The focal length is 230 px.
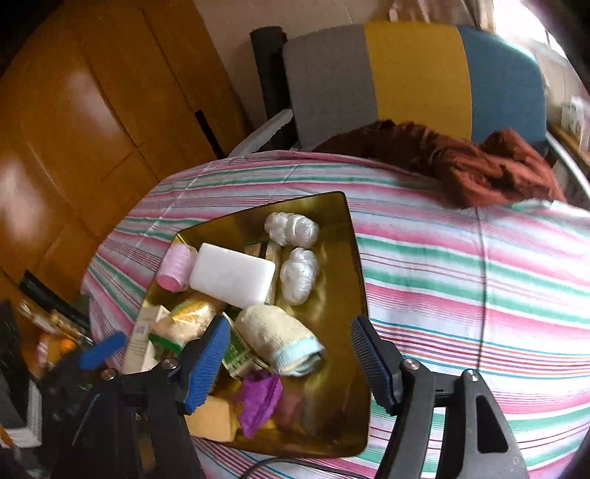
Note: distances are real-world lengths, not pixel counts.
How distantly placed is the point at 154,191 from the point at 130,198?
0.613 ft

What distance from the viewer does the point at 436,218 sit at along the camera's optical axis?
26.1cm

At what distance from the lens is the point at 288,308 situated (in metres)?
0.248

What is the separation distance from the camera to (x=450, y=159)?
25.0 centimetres

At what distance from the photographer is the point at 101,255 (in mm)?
555

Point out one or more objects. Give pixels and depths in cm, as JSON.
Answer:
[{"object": "white sponge block", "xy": [232, 275], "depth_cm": 23.7}, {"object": "brown garment", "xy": [461, 166], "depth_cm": 24.2}, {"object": "rolled cream cloth", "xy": [280, 339], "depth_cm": 17.0}, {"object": "pink roller", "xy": [177, 269], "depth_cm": 26.0}, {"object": "gold tray", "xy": [332, 295], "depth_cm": 24.4}, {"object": "striped cloth", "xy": [461, 295], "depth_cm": 19.0}]

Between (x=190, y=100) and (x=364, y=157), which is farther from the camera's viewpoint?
(x=190, y=100)

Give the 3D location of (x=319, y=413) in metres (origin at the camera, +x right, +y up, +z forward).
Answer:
(0.027, -0.142, 0.169)

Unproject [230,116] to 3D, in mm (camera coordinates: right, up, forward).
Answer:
(-359, 850, 1141)

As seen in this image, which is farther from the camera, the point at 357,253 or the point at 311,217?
the point at 311,217

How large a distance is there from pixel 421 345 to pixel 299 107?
991 millimetres

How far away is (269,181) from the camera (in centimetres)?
44.6

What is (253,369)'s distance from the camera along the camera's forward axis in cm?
17.8

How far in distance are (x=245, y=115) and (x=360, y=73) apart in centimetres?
86.6

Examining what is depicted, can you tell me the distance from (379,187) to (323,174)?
115 mm

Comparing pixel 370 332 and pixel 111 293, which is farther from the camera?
pixel 111 293

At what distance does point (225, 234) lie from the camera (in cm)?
34.2

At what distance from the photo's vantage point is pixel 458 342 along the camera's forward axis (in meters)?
0.164
